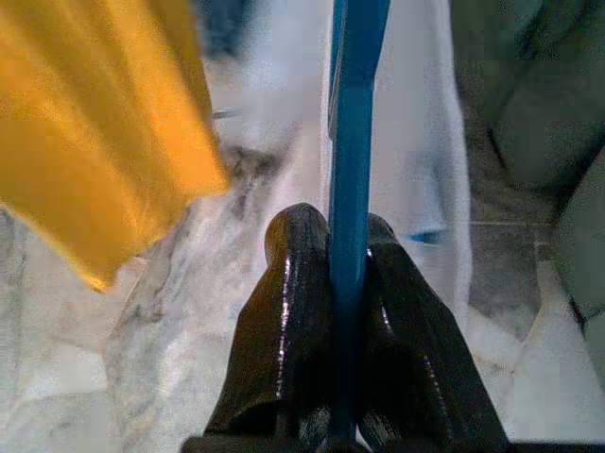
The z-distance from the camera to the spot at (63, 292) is 82 cm.
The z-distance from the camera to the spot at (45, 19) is 41 cm.
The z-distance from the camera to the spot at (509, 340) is 69 cm.
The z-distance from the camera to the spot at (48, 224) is 50 cm.
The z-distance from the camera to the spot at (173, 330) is 75 cm.
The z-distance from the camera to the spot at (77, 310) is 80 cm.
